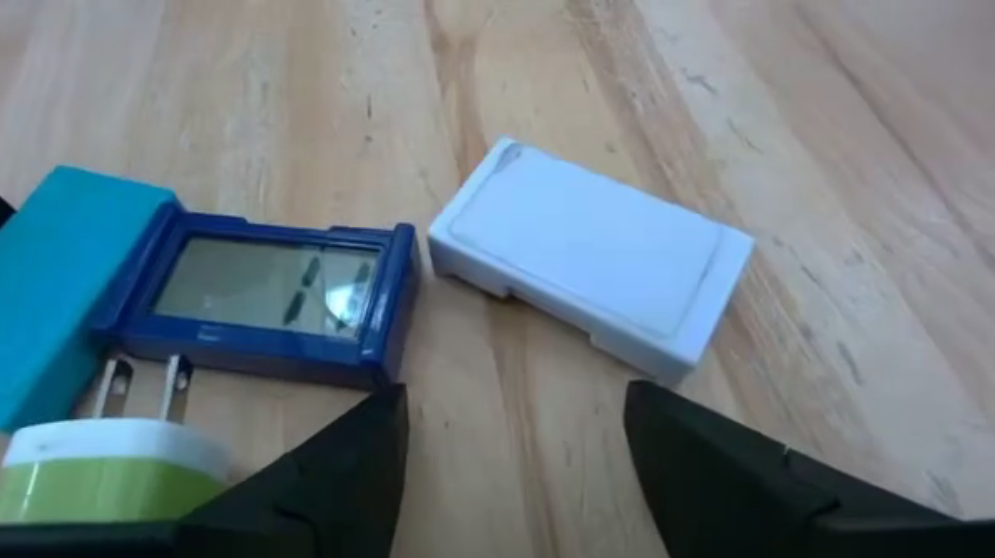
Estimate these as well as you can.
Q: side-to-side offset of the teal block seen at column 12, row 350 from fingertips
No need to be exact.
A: left by 9 cm
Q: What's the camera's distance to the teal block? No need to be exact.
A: 10 cm
